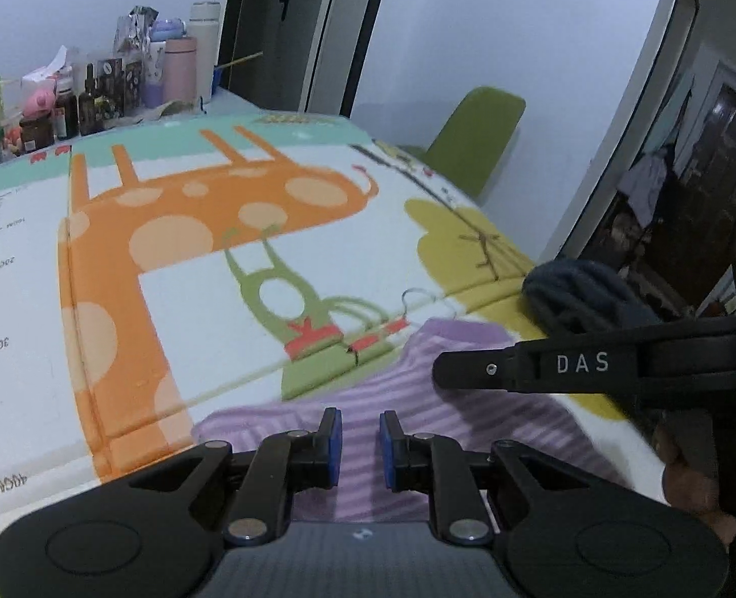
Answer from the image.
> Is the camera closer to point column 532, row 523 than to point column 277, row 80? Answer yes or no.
yes
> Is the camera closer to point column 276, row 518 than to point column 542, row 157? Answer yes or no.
yes
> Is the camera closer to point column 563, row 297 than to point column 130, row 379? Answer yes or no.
no
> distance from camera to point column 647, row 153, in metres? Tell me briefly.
1.724 m, roughly.
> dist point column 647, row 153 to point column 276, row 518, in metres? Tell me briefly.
Close to 2.585 m.
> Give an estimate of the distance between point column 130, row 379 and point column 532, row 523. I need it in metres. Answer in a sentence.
My estimate is 0.231 m.
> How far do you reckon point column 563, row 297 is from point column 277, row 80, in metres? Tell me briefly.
Close to 2.374 m.
